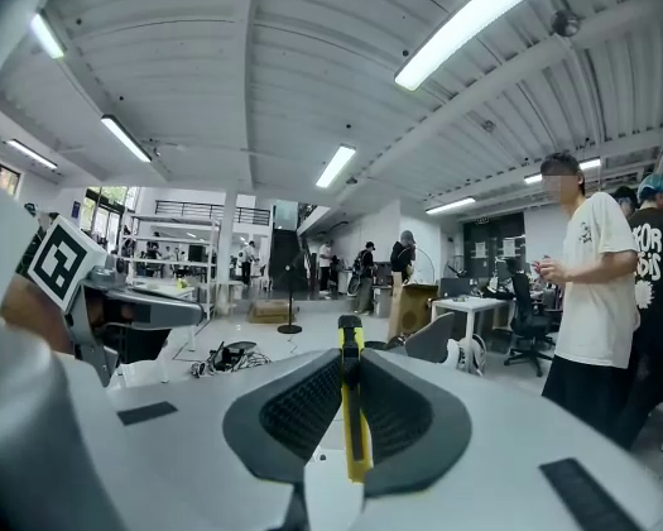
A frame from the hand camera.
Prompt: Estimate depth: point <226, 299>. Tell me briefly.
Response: I'd say 3.67 metres.

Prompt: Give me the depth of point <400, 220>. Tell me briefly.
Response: Estimated at 4.06 metres.

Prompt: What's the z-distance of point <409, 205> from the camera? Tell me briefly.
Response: Roughly 4.16 metres from the viewpoint.

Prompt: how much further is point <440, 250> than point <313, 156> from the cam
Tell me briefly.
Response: 1.46 metres farther.

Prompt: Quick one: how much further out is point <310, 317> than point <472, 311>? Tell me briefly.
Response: Around 2.34 metres, I think.

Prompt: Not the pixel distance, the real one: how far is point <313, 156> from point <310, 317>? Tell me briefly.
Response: About 3.02 metres, straight-line.

